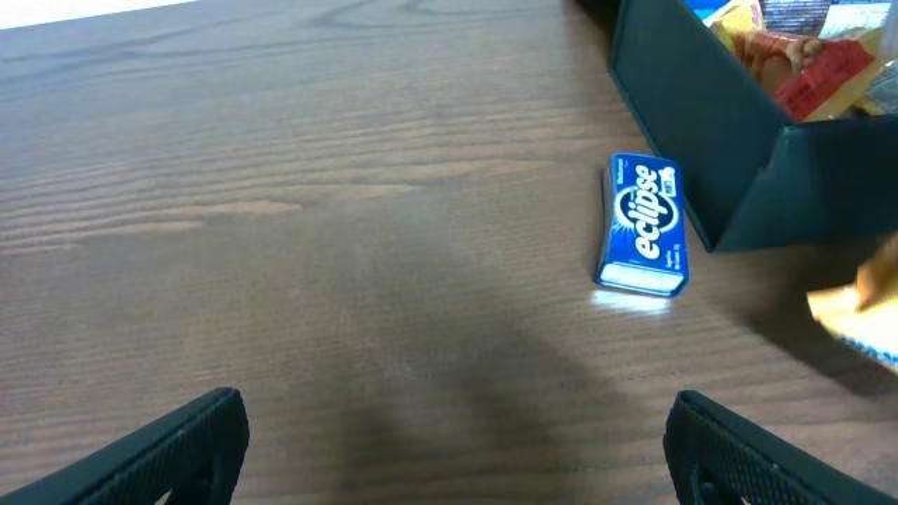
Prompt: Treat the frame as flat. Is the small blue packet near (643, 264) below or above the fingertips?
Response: Above.

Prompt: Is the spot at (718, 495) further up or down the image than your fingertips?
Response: Down.

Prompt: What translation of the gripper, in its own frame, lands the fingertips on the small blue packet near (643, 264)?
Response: Right by 0.088 m / down by 0.025 m / forward by 0.116 m.

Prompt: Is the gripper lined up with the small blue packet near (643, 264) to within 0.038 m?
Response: No.

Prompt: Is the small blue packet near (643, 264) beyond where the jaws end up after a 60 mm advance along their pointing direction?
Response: Yes.

